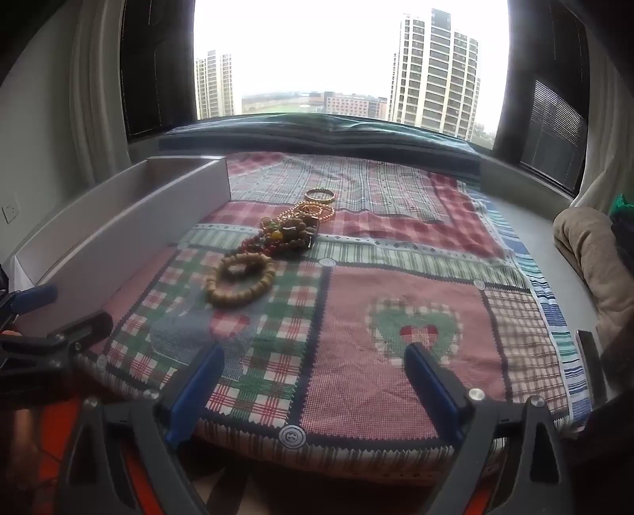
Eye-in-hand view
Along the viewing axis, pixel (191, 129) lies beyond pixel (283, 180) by 13.9 cm.
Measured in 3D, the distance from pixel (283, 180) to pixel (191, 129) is 50.1 cm.
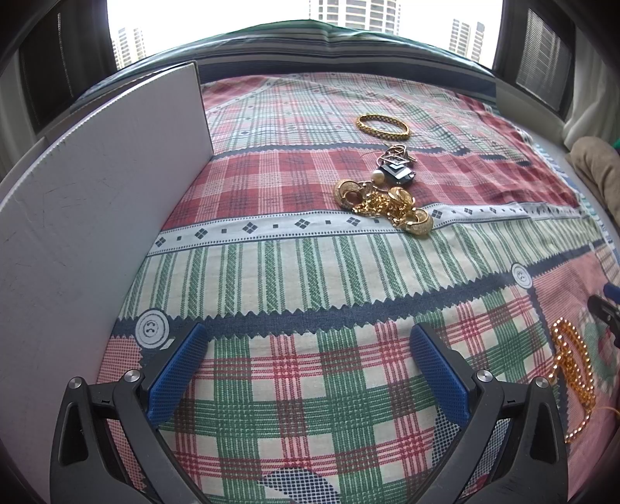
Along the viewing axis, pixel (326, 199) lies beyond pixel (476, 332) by 5.9 cm.
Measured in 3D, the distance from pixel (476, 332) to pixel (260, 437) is 11.8 cm.
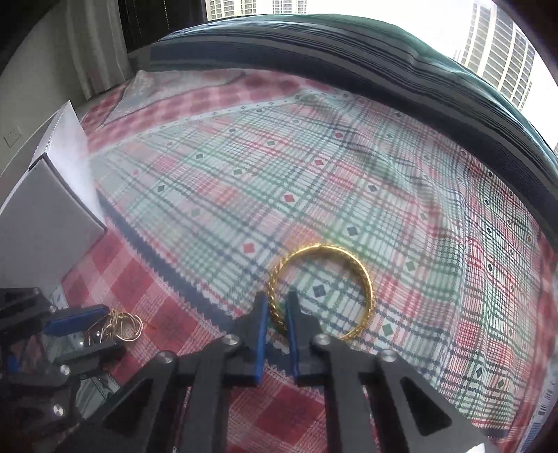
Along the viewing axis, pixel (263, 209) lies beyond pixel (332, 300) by 3.4 cm.
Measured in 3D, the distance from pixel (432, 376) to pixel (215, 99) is 38.3 cm.
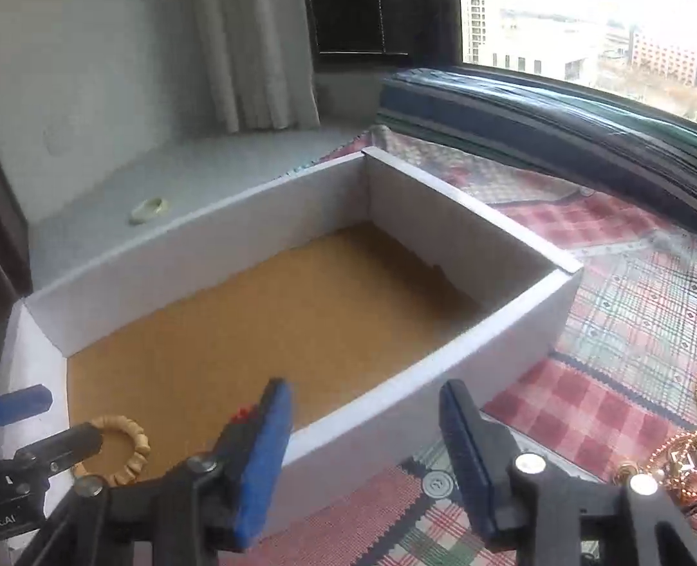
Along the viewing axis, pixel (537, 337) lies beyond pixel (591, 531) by 21.6 cm.
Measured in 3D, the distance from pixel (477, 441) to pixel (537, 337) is 22.2 cm.
